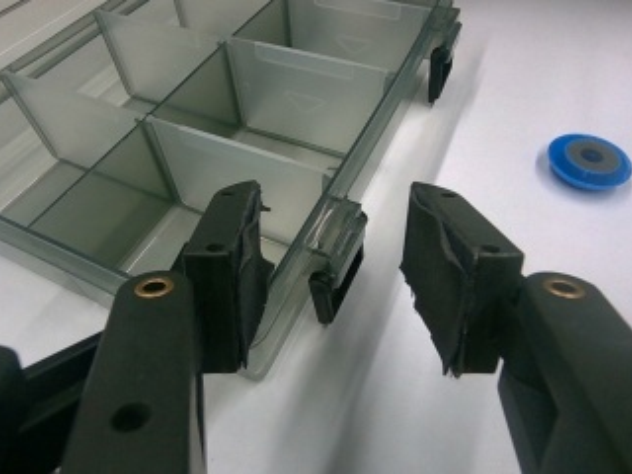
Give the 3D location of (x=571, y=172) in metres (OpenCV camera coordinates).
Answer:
(0.095, -0.024, 0.160)

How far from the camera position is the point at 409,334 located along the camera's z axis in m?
0.131

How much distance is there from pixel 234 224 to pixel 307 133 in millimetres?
111

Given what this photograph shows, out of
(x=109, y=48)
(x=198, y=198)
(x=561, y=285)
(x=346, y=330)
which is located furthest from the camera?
(x=109, y=48)

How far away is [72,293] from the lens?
142 millimetres

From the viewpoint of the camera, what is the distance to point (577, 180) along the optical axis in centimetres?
15.8

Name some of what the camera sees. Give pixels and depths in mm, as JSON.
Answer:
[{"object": "black latch", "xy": [336, 269], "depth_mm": 113}]

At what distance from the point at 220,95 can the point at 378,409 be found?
0.408 ft

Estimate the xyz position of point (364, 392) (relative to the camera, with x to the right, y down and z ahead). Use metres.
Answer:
(0.013, 0.043, 0.120)

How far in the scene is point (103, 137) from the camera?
152 millimetres

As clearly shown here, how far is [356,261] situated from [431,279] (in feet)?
0.183

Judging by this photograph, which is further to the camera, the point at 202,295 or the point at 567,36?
the point at 567,36

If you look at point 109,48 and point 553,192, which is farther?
point 109,48

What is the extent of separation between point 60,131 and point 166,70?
0.050 m

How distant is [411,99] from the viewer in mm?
201

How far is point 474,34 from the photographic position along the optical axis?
23.6cm

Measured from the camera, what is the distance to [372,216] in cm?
16.0

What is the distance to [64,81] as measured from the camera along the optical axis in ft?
0.557
